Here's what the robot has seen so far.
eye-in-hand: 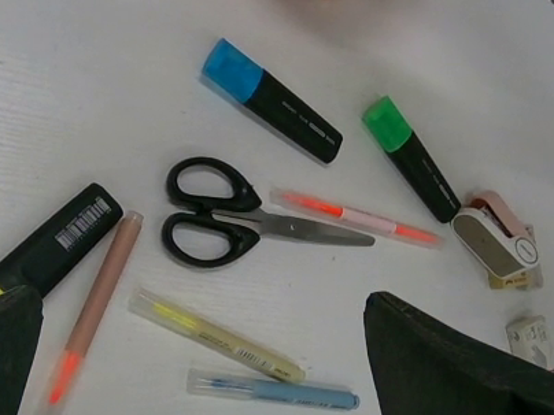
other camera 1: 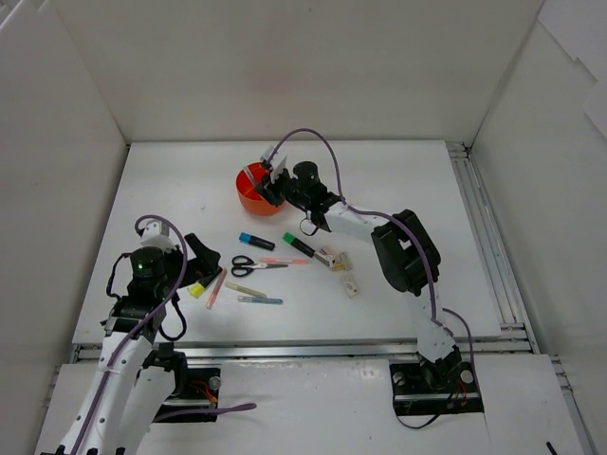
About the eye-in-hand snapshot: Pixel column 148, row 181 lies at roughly 30.0 cm from the camera.
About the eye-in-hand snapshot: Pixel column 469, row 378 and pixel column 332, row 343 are 26.9 cm apart.
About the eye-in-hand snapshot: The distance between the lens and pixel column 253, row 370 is 31.7 cm.
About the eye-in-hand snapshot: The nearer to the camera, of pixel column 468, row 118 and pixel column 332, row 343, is pixel column 332, row 343.
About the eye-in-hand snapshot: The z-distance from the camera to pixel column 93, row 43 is 29.5 cm.
